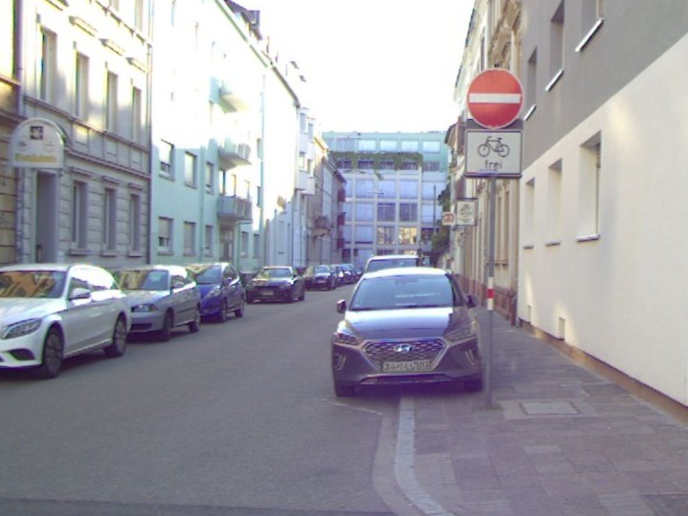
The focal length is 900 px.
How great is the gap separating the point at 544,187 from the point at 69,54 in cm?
1529

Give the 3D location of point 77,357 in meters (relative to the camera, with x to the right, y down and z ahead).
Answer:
(-3.96, 1.43, 13.84)

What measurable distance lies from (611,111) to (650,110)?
1807 millimetres

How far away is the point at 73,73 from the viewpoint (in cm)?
2632

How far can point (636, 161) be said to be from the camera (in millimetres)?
9265

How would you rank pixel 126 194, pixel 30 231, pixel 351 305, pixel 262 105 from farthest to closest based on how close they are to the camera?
pixel 262 105, pixel 126 194, pixel 30 231, pixel 351 305

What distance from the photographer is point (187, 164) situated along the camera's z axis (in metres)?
39.3

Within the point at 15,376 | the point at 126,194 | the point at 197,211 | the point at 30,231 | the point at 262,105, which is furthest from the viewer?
the point at 262,105

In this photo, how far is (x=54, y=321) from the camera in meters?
12.3

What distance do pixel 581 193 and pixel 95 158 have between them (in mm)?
18108

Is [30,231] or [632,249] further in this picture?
[30,231]

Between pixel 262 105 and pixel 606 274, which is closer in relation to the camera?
pixel 606 274

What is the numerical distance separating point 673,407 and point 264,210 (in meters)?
49.9

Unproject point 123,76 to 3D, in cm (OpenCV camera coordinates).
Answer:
(-714, -568, 3003)

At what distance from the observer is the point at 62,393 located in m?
9.96

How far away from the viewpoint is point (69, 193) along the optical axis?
2631cm

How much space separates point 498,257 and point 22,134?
1275 cm

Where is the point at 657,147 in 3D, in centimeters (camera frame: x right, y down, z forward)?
(302, -102, 846)

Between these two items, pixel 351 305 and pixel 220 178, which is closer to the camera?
pixel 351 305

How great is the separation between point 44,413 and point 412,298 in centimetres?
433

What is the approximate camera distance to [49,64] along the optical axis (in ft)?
78.0

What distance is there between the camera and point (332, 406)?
32.1 feet

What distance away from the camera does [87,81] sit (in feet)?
87.6
